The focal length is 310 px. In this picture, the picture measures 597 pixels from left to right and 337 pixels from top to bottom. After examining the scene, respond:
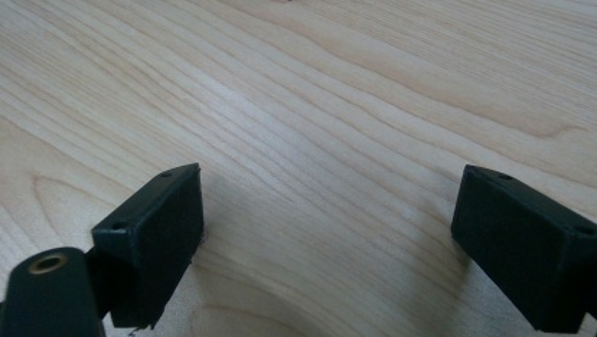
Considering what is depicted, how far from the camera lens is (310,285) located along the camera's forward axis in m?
0.095

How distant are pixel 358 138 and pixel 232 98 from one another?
5.3 cm

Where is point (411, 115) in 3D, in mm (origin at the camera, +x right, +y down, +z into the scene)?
(44, -21, 123)

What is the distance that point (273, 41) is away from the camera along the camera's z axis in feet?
0.466

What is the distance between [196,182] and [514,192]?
79 mm

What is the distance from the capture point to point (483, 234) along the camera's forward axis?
0.259ft

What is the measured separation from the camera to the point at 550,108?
0.125 meters

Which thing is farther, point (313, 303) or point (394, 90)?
point (394, 90)

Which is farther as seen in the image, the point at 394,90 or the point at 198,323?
the point at 394,90

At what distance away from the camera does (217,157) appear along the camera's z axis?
115 millimetres

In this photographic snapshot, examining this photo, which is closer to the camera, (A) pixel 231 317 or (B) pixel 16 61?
(A) pixel 231 317

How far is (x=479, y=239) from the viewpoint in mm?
80

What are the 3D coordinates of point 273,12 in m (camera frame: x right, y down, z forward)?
(-0.012, -0.076, 0.151)

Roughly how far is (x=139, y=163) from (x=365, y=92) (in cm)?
9.2

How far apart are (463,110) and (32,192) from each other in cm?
16.4

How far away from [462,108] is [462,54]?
3.1cm

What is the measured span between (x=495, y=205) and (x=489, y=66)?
0.287 feet

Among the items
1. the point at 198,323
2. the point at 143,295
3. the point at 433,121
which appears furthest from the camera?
the point at 433,121

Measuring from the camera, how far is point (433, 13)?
151 millimetres

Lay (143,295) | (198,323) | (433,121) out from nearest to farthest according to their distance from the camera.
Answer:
1. (143,295)
2. (198,323)
3. (433,121)

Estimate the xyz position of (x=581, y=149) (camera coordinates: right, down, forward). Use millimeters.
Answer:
(105, -7, 116)

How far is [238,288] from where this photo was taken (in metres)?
0.095

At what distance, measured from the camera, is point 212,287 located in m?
0.095
